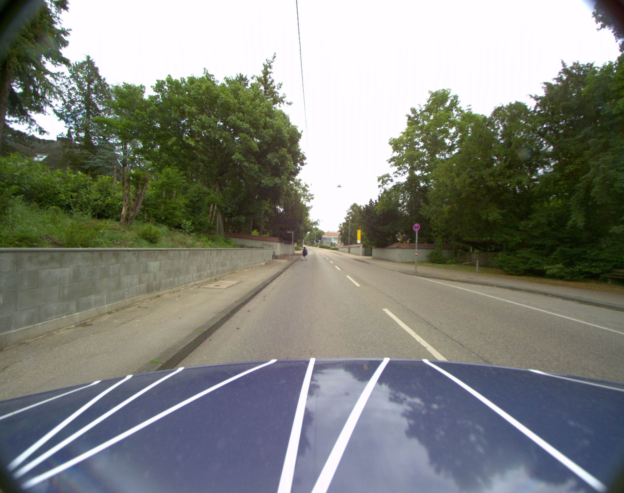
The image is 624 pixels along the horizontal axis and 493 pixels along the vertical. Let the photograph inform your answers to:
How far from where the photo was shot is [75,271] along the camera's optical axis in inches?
141

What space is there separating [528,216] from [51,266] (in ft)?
62.8

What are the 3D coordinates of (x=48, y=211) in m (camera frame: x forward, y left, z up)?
(6.20, 7.50, 1.07)

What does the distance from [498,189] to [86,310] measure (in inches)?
706

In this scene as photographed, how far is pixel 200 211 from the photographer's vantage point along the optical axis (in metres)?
12.2

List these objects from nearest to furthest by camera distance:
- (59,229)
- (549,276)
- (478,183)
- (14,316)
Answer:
(14,316)
(59,229)
(549,276)
(478,183)

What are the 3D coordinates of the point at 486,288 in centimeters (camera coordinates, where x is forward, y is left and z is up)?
(950, -749, -169)

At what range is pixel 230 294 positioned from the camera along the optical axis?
6.92 metres

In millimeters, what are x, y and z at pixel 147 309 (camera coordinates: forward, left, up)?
(5013, 3798, -1380)

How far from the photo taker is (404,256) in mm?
22171

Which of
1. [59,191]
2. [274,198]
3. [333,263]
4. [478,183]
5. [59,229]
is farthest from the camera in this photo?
[333,263]

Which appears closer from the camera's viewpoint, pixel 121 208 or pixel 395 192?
pixel 121 208

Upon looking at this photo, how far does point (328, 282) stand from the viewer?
32.8ft

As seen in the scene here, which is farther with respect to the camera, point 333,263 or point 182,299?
point 333,263

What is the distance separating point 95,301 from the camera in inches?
156

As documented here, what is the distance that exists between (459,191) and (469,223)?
3.67 meters

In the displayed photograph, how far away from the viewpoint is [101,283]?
4.05m

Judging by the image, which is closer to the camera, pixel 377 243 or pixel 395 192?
pixel 395 192

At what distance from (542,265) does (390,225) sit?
12.8 metres

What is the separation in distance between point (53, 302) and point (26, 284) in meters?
0.45

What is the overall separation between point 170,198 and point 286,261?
1318cm

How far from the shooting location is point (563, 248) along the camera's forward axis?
1085cm

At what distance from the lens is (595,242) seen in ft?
34.7
